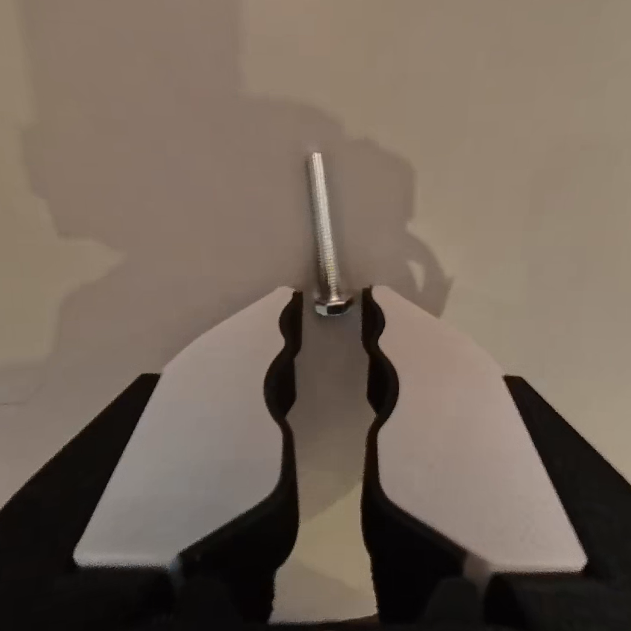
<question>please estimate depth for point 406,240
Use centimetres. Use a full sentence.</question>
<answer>From the viewpoint of this photo, point 406,240 is 14.3 cm away.</answer>
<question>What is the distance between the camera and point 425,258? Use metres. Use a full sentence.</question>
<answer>The camera sees point 425,258 at a depth of 0.146 m.</answer>
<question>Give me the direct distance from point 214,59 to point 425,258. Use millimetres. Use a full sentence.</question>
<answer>distance from point 214,59 to point 425,258 is roughly 78 mm</answer>
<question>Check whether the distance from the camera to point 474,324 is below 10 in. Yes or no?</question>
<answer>yes</answer>
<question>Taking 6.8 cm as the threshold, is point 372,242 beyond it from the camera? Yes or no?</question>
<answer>yes</answer>
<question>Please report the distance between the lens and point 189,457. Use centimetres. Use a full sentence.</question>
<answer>In this image, the depth of point 189,457 is roughly 7.7 cm.</answer>
